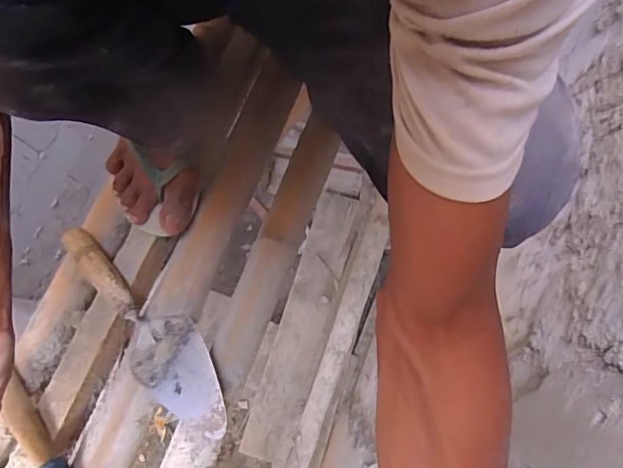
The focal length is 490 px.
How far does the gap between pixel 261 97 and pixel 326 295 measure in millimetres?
1603

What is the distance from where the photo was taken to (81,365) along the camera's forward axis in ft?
1.835

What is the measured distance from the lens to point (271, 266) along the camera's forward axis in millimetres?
617

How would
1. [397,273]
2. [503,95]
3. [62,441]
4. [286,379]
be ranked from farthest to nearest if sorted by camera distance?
[286,379], [62,441], [397,273], [503,95]

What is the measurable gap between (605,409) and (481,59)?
0.323 meters

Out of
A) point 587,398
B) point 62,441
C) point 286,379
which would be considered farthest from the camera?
point 286,379

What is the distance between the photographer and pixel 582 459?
0.372 metres

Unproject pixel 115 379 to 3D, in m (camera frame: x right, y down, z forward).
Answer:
(-0.229, 0.170, 0.567)

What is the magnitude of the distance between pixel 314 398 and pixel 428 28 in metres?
1.100

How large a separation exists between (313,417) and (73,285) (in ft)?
2.548

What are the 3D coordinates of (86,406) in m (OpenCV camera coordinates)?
(-0.265, 0.203, 0.572)

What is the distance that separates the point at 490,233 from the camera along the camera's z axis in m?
0.252

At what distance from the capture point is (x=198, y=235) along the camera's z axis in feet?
2.010

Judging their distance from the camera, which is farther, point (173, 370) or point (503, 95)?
point (173, 370)

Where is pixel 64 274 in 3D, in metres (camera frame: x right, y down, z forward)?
(-0.296, 0.049, 0.588)

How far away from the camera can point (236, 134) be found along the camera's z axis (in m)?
0.652

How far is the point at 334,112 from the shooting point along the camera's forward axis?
39.9cm

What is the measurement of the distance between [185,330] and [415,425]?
1.118 ft

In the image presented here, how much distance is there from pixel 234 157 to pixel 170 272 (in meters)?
0.172

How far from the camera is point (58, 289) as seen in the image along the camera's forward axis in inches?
22.95

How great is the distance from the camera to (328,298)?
7.196ft

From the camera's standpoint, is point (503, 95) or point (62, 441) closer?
point (503, 95)
